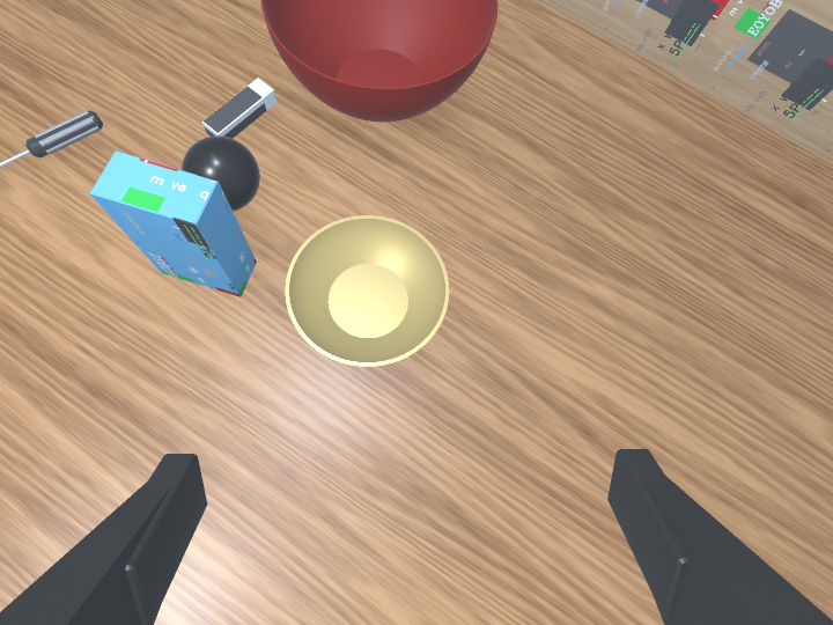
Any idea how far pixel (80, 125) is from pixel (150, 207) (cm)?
19.7
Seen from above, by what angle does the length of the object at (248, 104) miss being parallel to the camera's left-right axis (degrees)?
50
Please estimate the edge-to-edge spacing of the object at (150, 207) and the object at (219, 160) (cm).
2.1
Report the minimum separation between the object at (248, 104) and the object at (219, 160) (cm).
2.1
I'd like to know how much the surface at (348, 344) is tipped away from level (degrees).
38
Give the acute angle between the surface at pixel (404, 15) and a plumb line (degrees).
40
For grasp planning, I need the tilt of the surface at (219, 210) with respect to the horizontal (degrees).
90
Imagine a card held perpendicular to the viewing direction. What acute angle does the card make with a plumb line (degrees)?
70
